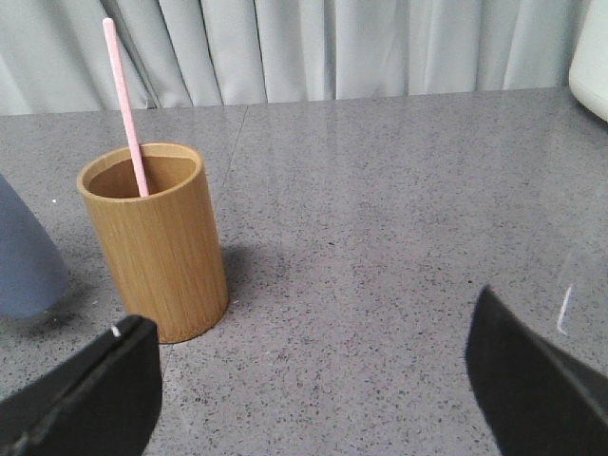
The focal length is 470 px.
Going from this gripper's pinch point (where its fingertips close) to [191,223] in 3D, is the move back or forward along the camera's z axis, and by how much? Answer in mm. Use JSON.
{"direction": "forward", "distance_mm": 196}

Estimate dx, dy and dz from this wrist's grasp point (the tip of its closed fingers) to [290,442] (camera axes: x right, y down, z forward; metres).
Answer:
(-0.010, 0.107, 0.174)

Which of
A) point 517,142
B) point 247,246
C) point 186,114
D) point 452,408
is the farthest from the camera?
point 186,114

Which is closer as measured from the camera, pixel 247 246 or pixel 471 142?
pixel 247 246

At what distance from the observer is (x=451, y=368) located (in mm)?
326

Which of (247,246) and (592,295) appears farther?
(247,246)

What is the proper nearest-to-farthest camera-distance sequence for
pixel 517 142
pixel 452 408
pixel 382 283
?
pixel 452 408 < pixel 382 283 < pixel 517 142

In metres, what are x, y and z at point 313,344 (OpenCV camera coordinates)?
(0.010, 0.095, 0.349)

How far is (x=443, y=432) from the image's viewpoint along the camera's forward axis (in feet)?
0.949

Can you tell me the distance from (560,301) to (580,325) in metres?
0.024

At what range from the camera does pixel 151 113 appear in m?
0.736

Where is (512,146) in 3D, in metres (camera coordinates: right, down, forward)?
(0.259, -0.086, 0.577)

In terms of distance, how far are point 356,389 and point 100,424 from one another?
25.3 centimetres

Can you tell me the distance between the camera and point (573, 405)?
0.074m

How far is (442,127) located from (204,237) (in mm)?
419

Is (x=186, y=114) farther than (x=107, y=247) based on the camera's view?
Yes

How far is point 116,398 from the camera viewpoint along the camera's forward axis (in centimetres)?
9.4

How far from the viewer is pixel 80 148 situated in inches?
25.59

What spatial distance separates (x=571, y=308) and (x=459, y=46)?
0.455 m

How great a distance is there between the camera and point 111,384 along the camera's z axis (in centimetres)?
9.2

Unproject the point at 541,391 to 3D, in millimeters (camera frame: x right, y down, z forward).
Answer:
(42, 31, 83)

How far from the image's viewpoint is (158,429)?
0.992 feet

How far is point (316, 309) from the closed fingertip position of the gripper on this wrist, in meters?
0.266

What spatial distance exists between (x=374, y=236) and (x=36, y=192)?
1.325 ft

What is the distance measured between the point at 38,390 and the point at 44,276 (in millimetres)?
315

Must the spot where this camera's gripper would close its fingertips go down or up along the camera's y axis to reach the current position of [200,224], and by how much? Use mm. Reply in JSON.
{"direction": "up", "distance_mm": 27}

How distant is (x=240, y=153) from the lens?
2.000 ft
